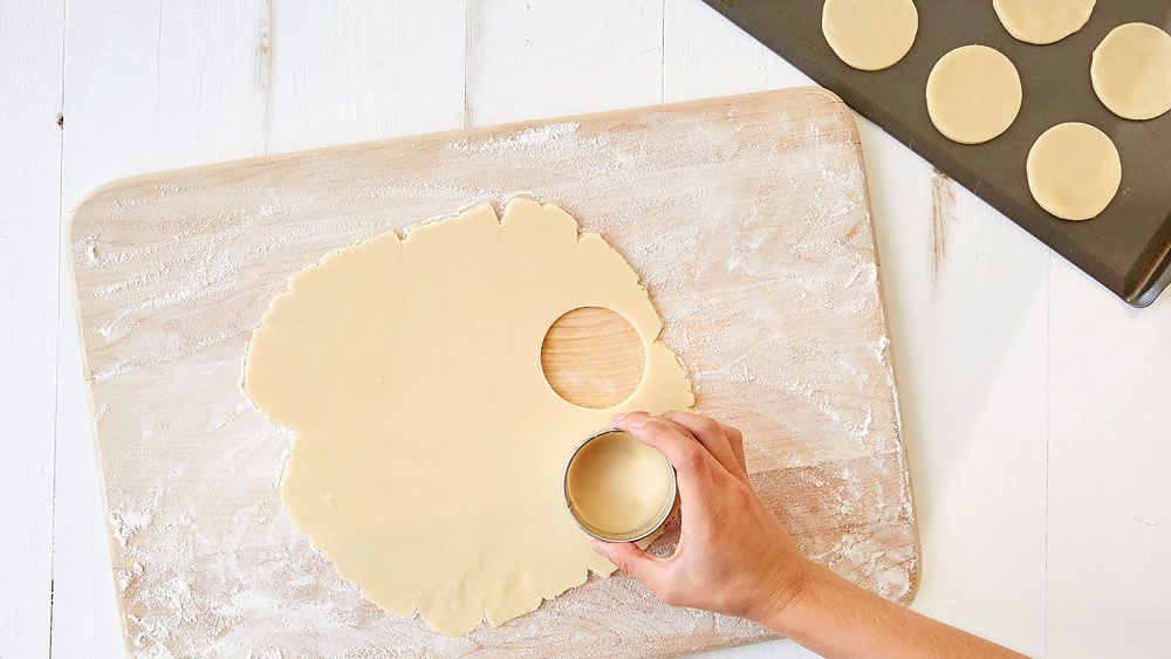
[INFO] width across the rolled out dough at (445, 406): 10.3 in
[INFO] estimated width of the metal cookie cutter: 2.6 in
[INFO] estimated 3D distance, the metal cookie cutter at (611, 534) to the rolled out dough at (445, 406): 5.2 in
